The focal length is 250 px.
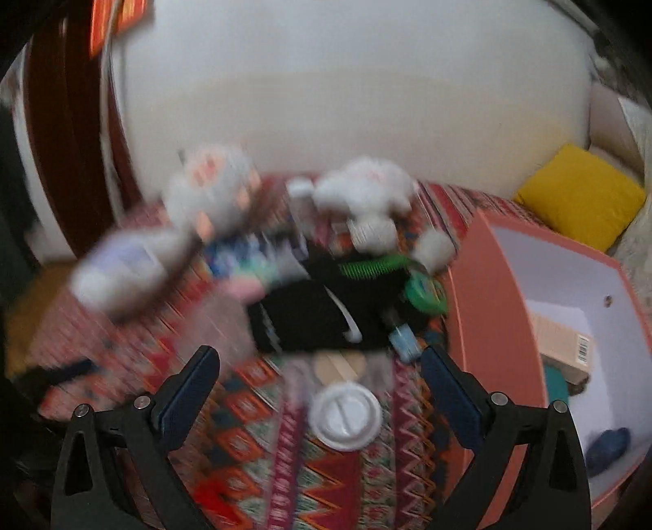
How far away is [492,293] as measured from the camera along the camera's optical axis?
0.630ft

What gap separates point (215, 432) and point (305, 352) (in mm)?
125

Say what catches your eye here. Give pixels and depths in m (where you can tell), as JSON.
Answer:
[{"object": "green brush", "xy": [367, 264]}, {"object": "white lid", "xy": [346, 416], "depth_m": 0.199}, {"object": "tan carton", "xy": [562, 342]}, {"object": "green round tin", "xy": [426, 295]}, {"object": "orange box", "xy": [490, 310], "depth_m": 0.190}, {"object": "yellow cushion", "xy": [578, 200]}]

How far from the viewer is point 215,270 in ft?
1.157

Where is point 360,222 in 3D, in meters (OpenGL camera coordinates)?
(0.058, 0.078, -0.363)

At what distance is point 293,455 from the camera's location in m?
0.179

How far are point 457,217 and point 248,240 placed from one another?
0.418m

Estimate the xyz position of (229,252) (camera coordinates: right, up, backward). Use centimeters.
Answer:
(-14.8, 3.8, -38.6)

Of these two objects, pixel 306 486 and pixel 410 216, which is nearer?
pixel 306 486

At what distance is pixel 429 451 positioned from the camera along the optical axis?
6.80 inches

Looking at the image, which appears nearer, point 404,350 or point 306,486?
point 306,486

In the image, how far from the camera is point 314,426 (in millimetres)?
194

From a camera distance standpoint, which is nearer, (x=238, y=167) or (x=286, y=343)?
(x=286, y=343)

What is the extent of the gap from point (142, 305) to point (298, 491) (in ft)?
0.968

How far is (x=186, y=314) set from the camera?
29.4cm

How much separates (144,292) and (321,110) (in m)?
0.637

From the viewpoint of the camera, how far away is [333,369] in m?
0.240

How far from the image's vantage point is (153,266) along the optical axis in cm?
27.4
